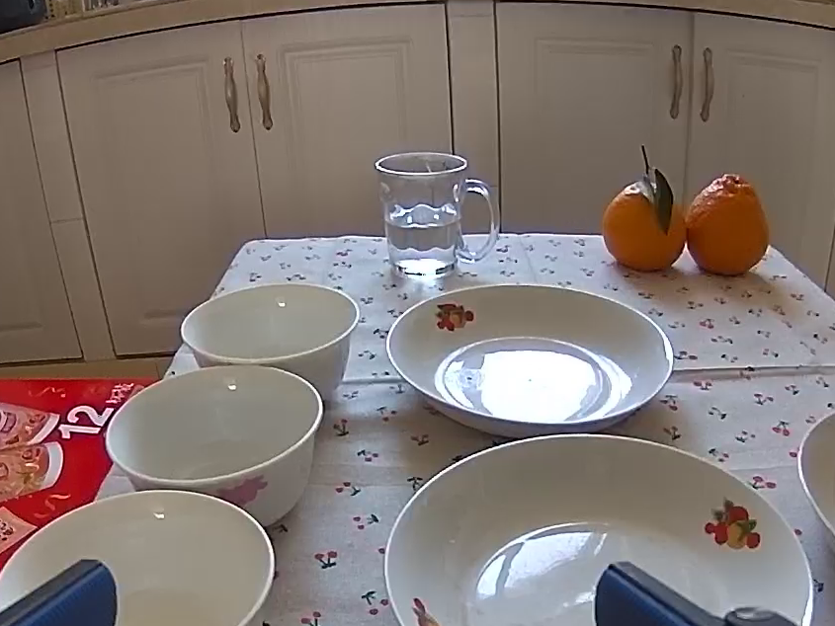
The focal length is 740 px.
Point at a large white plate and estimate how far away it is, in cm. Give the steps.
Position in the image: (516, 360)
Edge pixels: (390, 360), (672, 360)
Size in the image = 672 - 390 = 282 px
True size: about 17.8 cm
Depth = focal length * true size / size in the image = 740 * 17.8 / 282 = 46.7 cm
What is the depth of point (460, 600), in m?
0.305
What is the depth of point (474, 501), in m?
0.343
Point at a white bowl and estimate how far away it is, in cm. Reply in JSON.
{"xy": [187, 561], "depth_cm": 30.3}
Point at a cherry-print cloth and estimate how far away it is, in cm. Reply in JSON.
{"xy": [769, 356], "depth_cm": 48.9}
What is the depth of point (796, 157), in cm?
126.0
